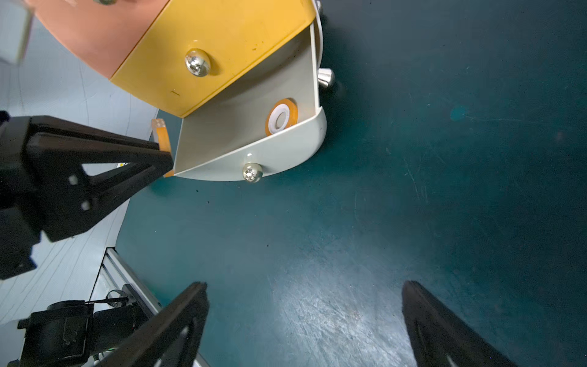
What depth would a depth sensor at the camera report for the point at column 157, row 47?
20 centimeters
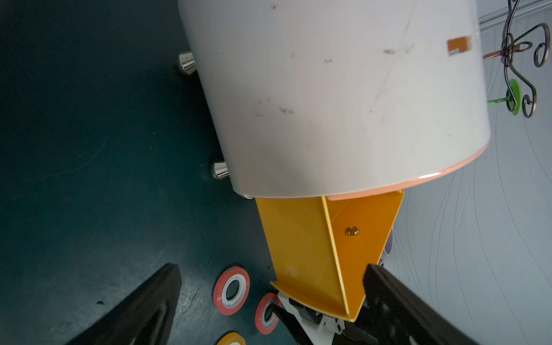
What depth would a depth sensor at the camera report for the point at column 118, row 92?
19 centimeters
